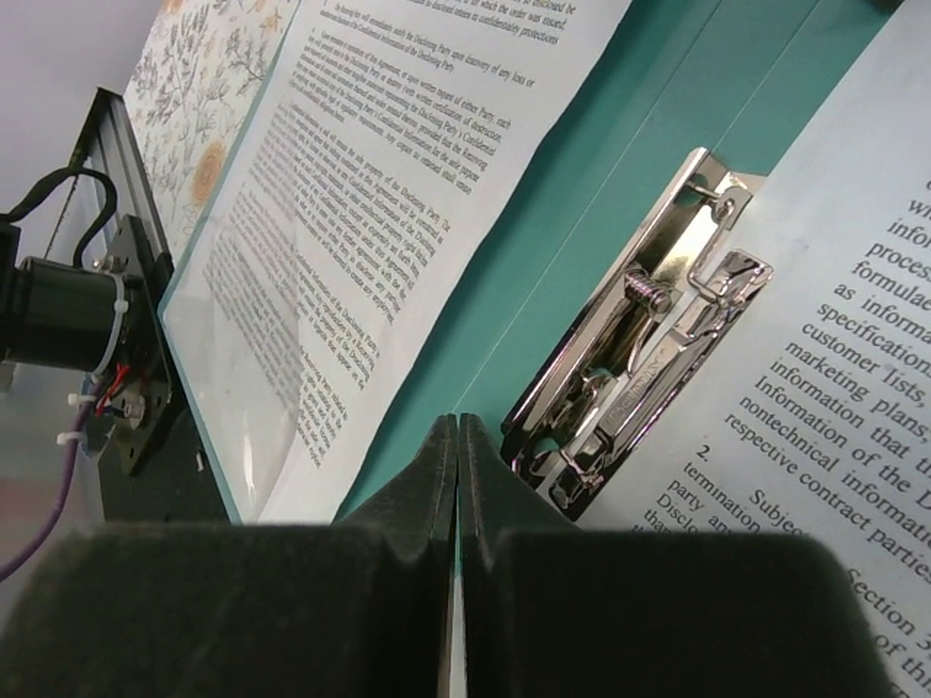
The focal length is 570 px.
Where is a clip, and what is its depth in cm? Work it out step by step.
Pixel: (616, 371)
Edge pixels: (589, 299), (693, 373)
Apparent span = sqrt((693 - 589)**2 + (373 - 299)**2) = 128 px
Physical span ~ 3.0 cm
Depth = focal length * physical span / apparent span = 570 * 3.0 / 128 = 13.4 cm
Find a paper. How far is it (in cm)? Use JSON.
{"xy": [405, 115], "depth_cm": 21.0}
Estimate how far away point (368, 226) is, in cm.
21.2
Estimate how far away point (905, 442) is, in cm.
9.5
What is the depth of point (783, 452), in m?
0.107
